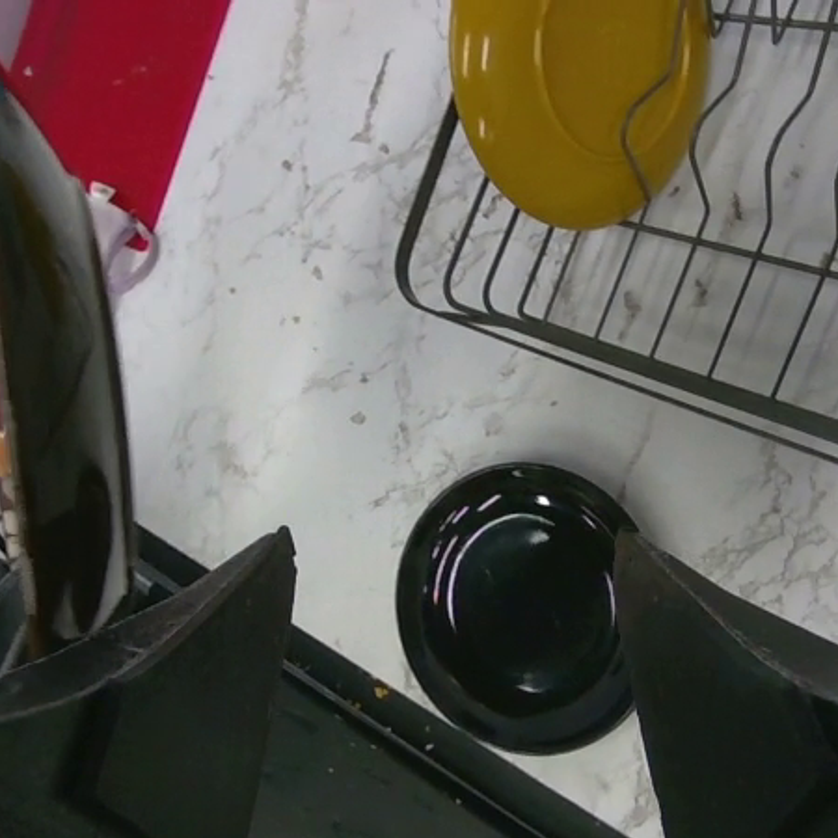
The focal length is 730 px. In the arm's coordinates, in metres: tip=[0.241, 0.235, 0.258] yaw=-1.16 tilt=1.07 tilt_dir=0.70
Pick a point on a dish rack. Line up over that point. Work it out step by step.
Dish rack: at (831, 287)
Where the gripper would land: (679, 545)
Error right in the picture ≈ 0.076 m
Error up in the picture ≈ 0.121 m
Picture right, in the arm's axes = (cos(yaw), sin(yaw)) = (cos(-1.16), sin(-1.16)) = (0.399, -0.917)
Picture up, in the arm's axes = (-sin(yaw), cos(yaw)) = (0.917, 0.399)
Move = error right × picture right + error up × picture up = 0.076 × (0.399, -0.917) + 0.121 × (0.917, 0.399) = (0.141, -0.021) m
New position = tip + move = (0.241, 0.235) + (0.141, -0.021) = (0.382, 0.214) m
Length of the move = √(0.141² + (-0.021)²) = 0.143 m
Already lined up (within 0.02 m)? 0.143 ≥ 0.02, so no
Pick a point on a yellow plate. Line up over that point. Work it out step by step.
Yellow plate: at (550, 73)
Where the gripper would land: (679, 545)
Error right in the picture ≈ -0.024 m
Error up in the picture ≈ 0.196 m
Picture right, in the arm's axes = (cos(yaw), sin(yaw)) = (cos(-1.16), sin(-1.16)) = (0.399, -0.917)
Picture up, in the arm's axes = (-sin(yaw), cos(yaw)) = (0.917, 0.399)
Move = error right × picture right + error up × picture up = -0.024 × (0.399, -0.917) + 0.196 × (0.917, 0.399) = (0.170, 0.100) m
New position = tip + move = (0.241, 0.235) + (0.170, 0.100) = (0.411, 0.335) m
Length of the move = √(0.170² + 0.100²) = 0.197 m
Already lined up (within 0.02 m)? 0.197 ≥ 0.02, so no
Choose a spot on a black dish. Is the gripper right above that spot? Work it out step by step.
Black dish: at (505, 594)
Where the gripper would land: (679, 545)
Error right in the picture ≈ -0.093 m
Error up in the picture ≈ -0.026 m
Picture right, in the arm's axes = (cos(yaw), sin(yaw)) = (cos(-1.16), sin(-1.16)) = (0.399, -0.917)
Picture up, in the arm's axes = (-sin(yaw), cos(yaw)) = (0.917, 0.399)
Move = error right × picture right + error up × picture up = -0.093 × (0.399, -0.917) + (-0.026) × (0.917, 0.399) = (-0.061, 0.075) m
New position = tip + move = (0.241, 0.235) + (-0.061, 0.075) = (0.180, 0.310) m
Length of the move = √((-0.061)² + 0.075²) = 0.097 m
Lined up (within 0.02 m)? 0.097 ≥ 0.02, so no
